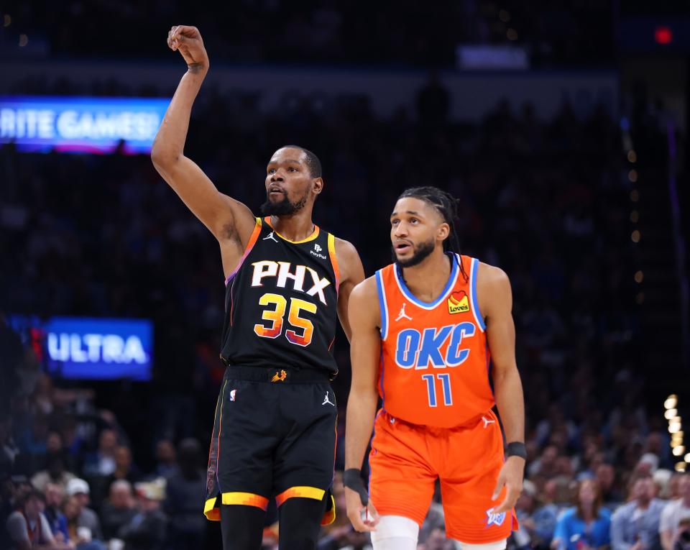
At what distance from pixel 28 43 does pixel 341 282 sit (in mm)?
25638

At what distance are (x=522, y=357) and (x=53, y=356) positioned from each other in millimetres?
6106

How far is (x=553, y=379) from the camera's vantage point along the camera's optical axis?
2883cm

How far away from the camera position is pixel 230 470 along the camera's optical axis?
9.87 meters

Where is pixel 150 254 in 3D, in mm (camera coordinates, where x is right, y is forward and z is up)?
(-2756, 31281, 295)

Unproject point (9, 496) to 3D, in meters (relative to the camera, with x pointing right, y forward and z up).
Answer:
(-1.86, 12.21, -1.23)

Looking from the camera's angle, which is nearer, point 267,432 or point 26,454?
point 267,432

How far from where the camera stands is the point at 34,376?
17422 millimetres

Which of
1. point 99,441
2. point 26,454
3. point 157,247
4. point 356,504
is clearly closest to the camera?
point 356,504

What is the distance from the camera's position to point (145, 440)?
27.1 m

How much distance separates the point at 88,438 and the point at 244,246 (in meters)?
14.2

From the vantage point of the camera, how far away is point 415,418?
10242 millimetres

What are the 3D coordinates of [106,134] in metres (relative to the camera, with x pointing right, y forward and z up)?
(-3.65, 33.72, 2.15)

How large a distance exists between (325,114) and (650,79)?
519 inches

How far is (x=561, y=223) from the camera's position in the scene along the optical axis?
33.2m

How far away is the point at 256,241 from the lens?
10562 mm

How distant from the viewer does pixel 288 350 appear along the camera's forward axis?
33.2 ft

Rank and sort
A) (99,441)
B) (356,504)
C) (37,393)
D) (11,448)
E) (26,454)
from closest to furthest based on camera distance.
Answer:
(356,504)
(11,448)
(26,454)
(37,393)
(99,441)

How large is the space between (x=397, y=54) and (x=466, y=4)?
185 centimetres

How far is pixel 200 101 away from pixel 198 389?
8.72 metres

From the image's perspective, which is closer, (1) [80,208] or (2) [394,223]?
(2) [394,223]

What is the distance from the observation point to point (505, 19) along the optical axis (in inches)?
1580

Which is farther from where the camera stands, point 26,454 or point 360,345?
point 26,454
